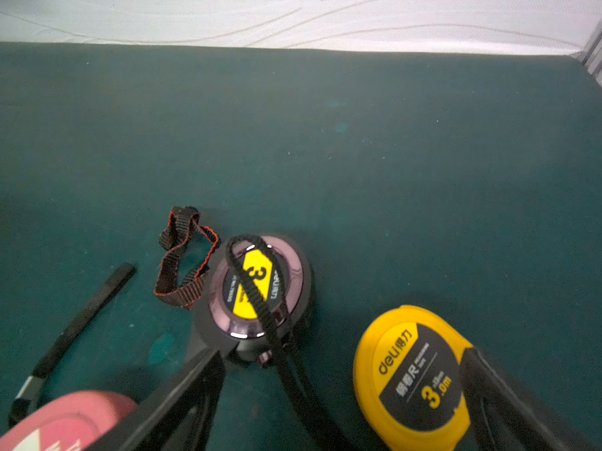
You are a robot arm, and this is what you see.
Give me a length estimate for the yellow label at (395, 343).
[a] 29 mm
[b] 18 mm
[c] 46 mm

[a] 29 mm

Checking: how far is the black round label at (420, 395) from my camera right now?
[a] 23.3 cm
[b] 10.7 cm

[b] 10.7 cm

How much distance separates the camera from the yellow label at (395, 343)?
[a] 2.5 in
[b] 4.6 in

[b] 4.6 in

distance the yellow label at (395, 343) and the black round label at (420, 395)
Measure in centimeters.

2.1 cm.

